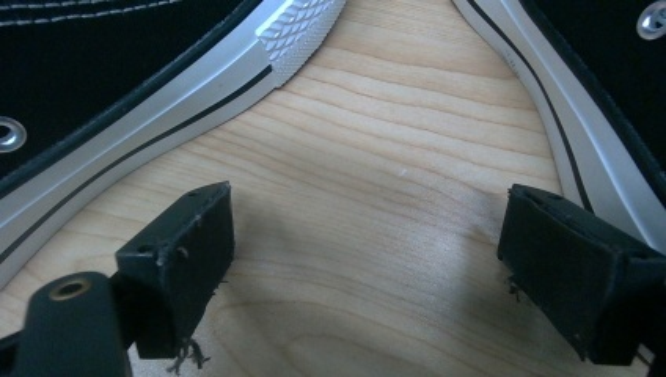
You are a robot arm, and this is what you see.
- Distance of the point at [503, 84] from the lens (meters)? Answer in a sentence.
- In camera coordinates, the point at [503, 84] has a depth of 0.134 m.
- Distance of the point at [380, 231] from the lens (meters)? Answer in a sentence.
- In camera coordinates, the point at [380, 231] has a depth of 0.107 m.
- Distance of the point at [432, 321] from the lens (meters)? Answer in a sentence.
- In camera coordinates, the point at [432, 321] has a depth of 0.095 m.
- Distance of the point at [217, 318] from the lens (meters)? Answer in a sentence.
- In camera coordinates, the point at [217, 318] has a depth of 0.096 m.
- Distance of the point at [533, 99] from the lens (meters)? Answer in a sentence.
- In camera coordinates, the point at [533, 99] has a depth of 0.129 m.
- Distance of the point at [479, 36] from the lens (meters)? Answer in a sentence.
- In camera coordinates, the point at [479, 36] has a depth of 0.147 m.
